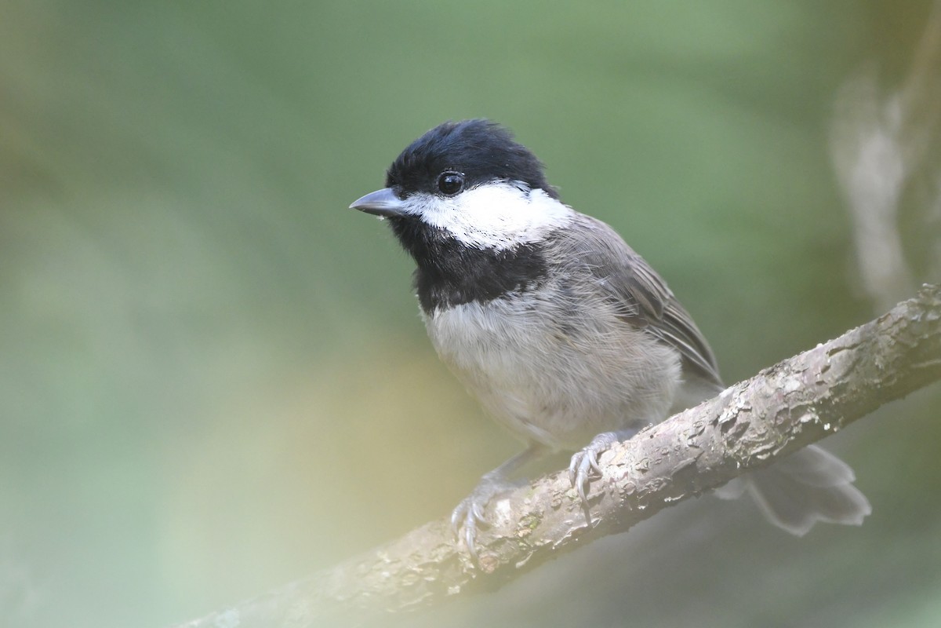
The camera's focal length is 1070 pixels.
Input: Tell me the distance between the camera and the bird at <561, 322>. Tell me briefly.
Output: 0.177 m or so.
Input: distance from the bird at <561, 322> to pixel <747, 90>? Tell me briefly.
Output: Best guess: 0.064 m.
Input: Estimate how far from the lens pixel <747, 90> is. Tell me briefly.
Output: I'd estimate 0.122 m.
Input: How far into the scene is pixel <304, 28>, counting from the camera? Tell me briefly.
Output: Maybe 0.121 m.
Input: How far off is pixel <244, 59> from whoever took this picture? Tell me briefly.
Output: It's roughly 0.119 m from the lens.
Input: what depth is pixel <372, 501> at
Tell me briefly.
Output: Looks like 0.123 m.
